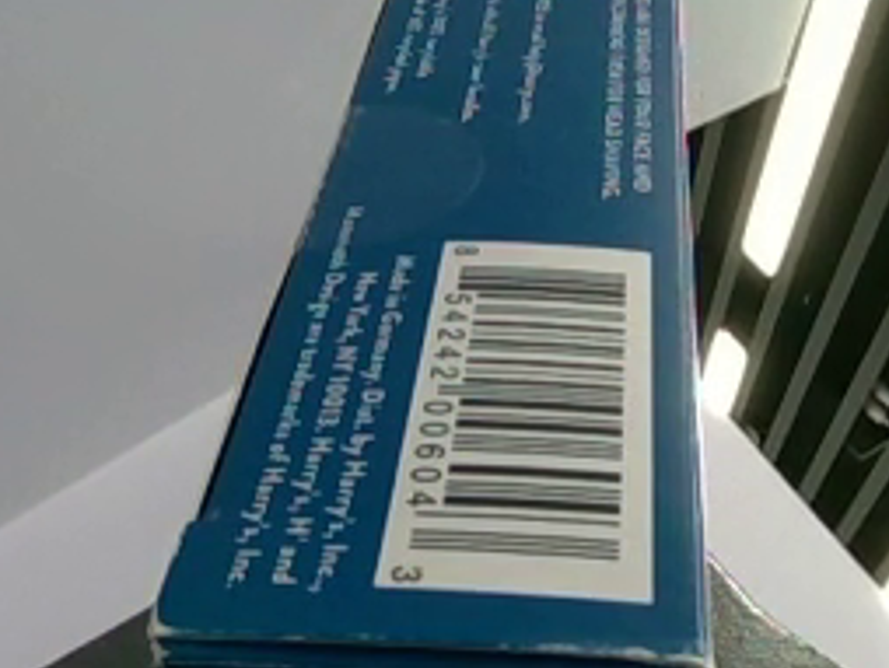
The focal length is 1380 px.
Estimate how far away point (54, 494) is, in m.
1.083
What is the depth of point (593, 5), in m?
0.151
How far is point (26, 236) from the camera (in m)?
0.845
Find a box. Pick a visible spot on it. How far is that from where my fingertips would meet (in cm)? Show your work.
Where the fingertips would meet: pixel (482, 520), depth: about 14.9 cm
Box: pixel (432, 617), depth: about 8.1 cm
Forward = object depth - fingertip depth = 8.1 - 14.9 = -6.8 cm
Right of the fingertips: about -0.1 cm
Down from the fingertips: about -0.2 cm
Straight-line distance = sqrt(forward^2 + right^2 + down^2) = sqrt((-6.8)^2 + (-0.1)^2 + (-0.2)^2) = 6.8 cm
